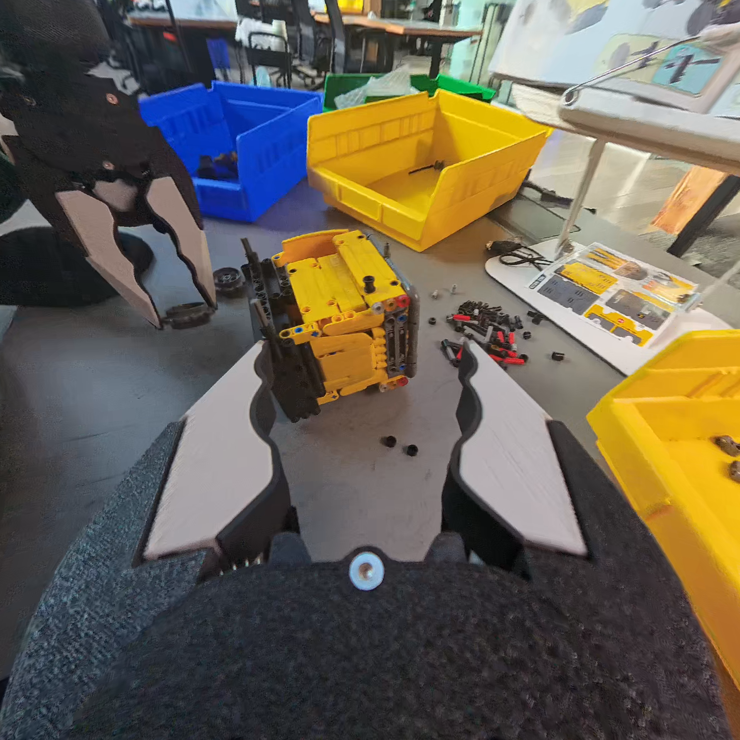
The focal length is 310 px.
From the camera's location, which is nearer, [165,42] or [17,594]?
[17,594]

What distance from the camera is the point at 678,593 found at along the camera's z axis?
0.052 meters

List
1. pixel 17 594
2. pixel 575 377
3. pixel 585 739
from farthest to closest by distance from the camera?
pixel 575 377, pixel 17 594, pixel 585 739

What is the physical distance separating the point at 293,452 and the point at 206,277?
166mm

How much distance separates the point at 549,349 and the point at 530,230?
251 millimetres

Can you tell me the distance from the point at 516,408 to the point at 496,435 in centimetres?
1.5

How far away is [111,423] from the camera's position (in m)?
0.229

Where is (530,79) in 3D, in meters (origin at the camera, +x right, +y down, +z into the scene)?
(0.140, -0.252, 0.270)

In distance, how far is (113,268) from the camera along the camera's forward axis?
0.226 meters

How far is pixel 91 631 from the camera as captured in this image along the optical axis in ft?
0.157

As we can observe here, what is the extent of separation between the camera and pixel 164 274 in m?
0.348

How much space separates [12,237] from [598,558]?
1.806 ft

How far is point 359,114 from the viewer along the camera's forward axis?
440 mm

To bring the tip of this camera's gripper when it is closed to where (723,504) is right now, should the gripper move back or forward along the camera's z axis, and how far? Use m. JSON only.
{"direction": "forward", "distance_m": 0.051}

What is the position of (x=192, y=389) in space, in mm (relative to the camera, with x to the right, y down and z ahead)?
(-143, 16, 251)

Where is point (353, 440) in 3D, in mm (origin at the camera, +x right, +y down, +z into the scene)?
(-12, 52, 228)

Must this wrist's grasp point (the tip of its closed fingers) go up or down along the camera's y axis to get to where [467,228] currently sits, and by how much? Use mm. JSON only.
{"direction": "up", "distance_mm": 192}

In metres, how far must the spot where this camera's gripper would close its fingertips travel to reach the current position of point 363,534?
0.120

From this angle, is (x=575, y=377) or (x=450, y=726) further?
(x=575, y=377)

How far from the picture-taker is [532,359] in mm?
289

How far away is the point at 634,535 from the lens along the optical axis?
6.1 centimetres

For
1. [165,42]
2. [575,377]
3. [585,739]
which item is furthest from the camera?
[165,42]

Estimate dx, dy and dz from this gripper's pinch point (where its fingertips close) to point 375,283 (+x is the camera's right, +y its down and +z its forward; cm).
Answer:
(0.3, -3.9, 4.1)

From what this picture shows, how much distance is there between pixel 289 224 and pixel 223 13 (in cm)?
272.0

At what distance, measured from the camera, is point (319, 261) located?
23.0 cm

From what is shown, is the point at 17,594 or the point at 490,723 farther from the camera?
the point at 17,594
